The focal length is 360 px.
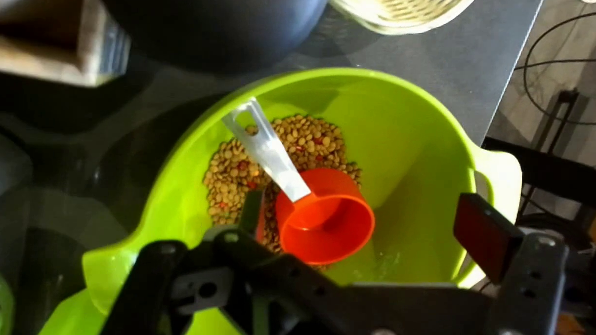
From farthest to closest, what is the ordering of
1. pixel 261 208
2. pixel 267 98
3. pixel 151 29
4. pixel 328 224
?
1. pixel 328 224
2. pixel 267 98
3. pixel 261 208
4. pixel 151 29

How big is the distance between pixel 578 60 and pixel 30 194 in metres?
1.790

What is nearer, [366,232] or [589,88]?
[366,232]

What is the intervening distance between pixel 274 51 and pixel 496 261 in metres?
0.108

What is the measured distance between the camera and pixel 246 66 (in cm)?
9.9

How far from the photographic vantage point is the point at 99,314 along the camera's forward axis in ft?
0.686

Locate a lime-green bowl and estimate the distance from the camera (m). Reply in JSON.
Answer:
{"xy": [413, 124], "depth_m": 0.212}

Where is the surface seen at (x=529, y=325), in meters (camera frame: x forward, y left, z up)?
(0.072, -0.047, -0.032)

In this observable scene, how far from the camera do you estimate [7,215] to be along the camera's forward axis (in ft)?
0.568

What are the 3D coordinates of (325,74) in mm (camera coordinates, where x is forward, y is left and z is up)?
(158, -12, 41)

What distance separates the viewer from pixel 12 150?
17.4 cm

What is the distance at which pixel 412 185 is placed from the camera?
252 mm

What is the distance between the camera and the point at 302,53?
0.779 feet

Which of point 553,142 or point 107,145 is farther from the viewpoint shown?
point 553,142

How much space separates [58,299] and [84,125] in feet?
0.396

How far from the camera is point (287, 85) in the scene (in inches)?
6.76

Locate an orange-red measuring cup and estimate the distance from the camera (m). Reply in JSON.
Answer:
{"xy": [325, 232], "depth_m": 0.272}

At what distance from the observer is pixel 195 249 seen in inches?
4.59

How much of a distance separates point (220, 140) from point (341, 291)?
0.161 meters
